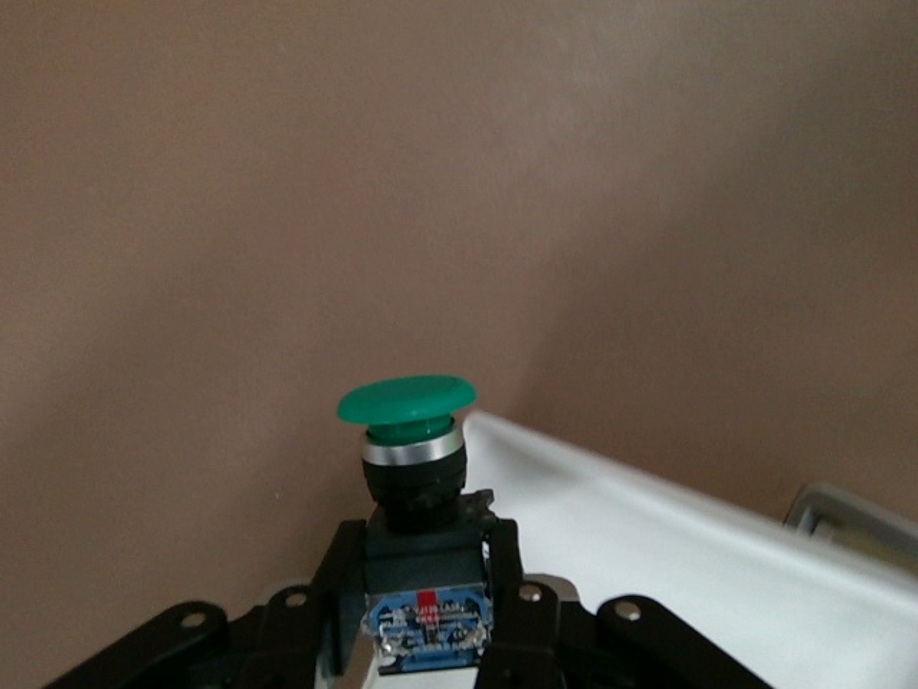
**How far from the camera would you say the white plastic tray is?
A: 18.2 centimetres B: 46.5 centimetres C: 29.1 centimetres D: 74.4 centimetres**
C

